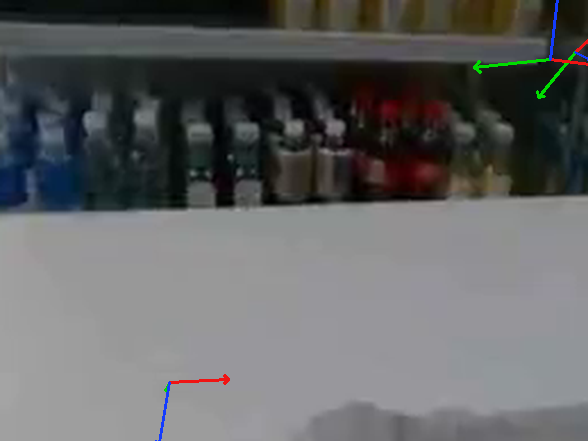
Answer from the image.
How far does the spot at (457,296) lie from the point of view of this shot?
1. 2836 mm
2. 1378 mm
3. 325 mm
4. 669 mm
3
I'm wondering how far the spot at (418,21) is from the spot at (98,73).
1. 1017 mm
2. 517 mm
2
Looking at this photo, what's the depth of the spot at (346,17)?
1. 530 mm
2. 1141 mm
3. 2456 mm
2
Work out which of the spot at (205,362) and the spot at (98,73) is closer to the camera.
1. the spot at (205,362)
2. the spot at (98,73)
1
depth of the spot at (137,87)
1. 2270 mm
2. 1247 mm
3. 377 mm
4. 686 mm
2
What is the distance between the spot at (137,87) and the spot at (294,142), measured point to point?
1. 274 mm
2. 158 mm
1
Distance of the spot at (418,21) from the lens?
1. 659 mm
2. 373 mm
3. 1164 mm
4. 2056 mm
3
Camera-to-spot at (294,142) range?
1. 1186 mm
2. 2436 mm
1
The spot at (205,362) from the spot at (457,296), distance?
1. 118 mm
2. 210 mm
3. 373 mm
1
